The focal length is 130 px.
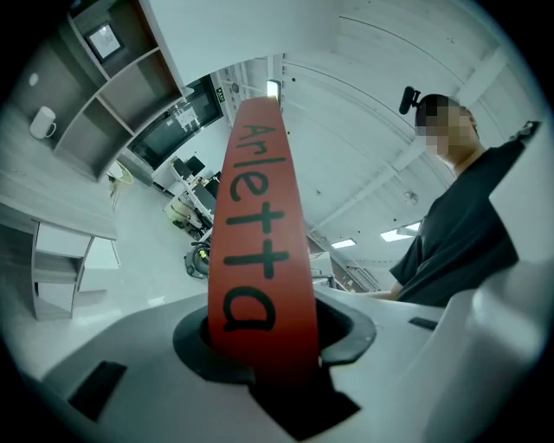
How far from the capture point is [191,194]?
2.304m

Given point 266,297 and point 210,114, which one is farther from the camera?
point 210,114

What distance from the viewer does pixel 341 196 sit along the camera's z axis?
2.720 meters

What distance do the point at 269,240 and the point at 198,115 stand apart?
4134 millimetres

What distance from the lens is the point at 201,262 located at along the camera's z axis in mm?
1716

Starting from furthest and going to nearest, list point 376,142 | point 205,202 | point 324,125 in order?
1. point 205,202
2. point 324,125
3. point 376,142

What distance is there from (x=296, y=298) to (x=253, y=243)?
0.036 meters

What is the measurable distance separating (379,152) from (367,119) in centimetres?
47.7

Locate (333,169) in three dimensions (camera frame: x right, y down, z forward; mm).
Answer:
(1102, -1022, 2295)

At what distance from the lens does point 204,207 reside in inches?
89.26

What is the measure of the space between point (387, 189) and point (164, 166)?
492.4 centimetres

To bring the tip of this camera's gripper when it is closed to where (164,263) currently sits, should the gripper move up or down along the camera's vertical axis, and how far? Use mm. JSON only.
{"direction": "down", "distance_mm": 513}

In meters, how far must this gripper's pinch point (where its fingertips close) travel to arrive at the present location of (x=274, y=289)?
0.053

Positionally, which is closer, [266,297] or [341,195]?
[266,297]

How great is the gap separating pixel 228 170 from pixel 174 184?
4390mm

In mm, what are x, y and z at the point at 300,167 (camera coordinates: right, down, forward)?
(588, -1322, 2982)

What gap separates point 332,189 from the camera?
277.2cm

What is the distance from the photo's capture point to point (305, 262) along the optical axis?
0.218 ft

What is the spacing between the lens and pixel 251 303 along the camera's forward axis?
0.060 meters

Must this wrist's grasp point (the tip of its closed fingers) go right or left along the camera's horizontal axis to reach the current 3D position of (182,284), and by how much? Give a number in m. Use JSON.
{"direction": "left", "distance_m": 1.263}

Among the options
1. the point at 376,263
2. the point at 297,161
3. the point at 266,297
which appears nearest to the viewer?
the point at 266,297

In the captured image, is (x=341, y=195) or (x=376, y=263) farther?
(x=376, y=263)

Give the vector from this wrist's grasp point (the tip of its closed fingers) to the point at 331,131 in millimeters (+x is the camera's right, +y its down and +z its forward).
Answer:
(846, -1458, 1573)

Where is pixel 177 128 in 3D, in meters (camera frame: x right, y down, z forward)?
(-2.418, -2.287, 2.311)

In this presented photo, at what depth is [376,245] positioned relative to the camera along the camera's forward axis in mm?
2967

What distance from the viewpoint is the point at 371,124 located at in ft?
3.890

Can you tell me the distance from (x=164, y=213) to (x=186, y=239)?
79.6 centimetres
